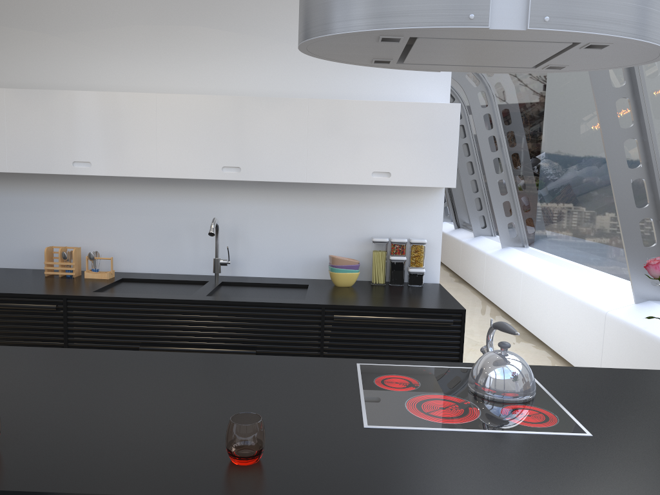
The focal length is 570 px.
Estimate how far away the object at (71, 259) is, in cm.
376.7
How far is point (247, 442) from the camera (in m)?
1.35
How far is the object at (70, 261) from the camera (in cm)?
373.3
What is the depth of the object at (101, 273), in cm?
374.3
